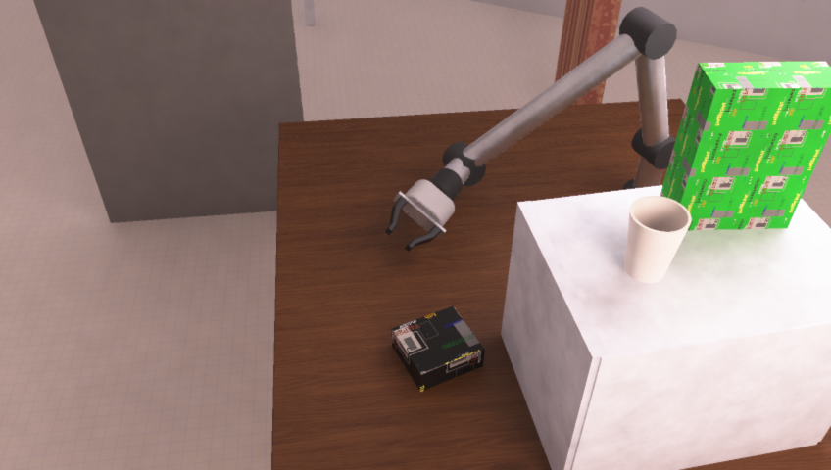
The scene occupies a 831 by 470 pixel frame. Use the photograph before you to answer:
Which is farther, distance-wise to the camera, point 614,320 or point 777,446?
point 777,446

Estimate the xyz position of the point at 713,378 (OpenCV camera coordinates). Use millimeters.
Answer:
(344, 165, 849)

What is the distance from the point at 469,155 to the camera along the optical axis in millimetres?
1344

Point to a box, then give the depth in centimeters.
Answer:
[437,348], 107.9 centimeters

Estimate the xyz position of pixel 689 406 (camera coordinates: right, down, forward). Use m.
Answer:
(0.327, 0.205, 0.879)

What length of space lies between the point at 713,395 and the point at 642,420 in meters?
0.089

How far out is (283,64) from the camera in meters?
2.092

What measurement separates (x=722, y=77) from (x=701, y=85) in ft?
0.084

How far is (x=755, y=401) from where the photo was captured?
902 mm

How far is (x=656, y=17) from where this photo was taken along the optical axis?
3.662 ft

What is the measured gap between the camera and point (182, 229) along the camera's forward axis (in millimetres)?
2363

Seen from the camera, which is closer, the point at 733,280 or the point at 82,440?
the point at 733,280

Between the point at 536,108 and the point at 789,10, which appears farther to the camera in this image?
the point at 789,10

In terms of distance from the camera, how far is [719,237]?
0.931 m

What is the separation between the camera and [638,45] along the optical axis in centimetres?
112.5

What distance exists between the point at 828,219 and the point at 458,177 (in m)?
1.705

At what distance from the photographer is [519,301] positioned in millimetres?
1027

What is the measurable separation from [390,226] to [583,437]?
463mm
